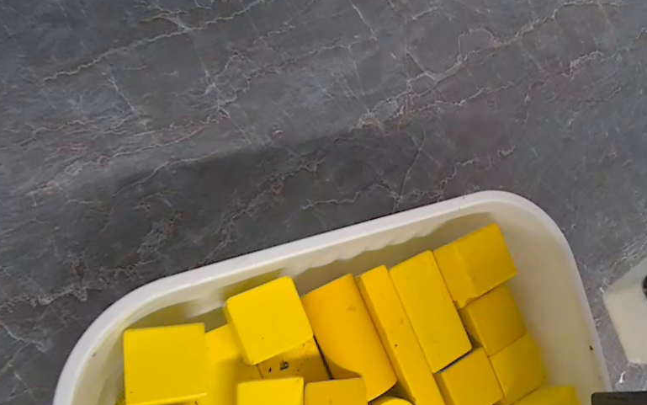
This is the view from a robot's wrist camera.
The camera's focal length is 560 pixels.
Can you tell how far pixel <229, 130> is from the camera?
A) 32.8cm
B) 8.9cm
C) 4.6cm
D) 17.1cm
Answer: A
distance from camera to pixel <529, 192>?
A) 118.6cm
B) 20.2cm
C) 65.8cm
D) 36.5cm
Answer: D
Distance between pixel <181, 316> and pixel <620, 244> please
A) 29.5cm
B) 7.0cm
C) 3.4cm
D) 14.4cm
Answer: A
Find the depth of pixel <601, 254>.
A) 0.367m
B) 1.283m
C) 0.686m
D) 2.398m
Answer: A
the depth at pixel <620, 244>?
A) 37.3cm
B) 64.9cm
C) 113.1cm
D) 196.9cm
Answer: A
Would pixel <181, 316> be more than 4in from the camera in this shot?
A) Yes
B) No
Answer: A
